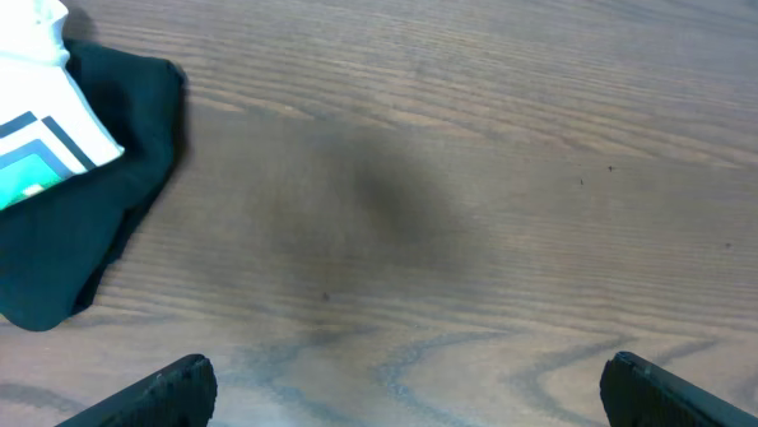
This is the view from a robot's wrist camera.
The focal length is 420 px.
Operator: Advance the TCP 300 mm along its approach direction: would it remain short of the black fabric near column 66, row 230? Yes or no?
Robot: no
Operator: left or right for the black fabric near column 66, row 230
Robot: left
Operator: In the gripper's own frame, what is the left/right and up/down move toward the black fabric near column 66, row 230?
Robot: 226 mm left; 47 mm down
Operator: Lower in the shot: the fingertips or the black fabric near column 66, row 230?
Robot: the fingertips
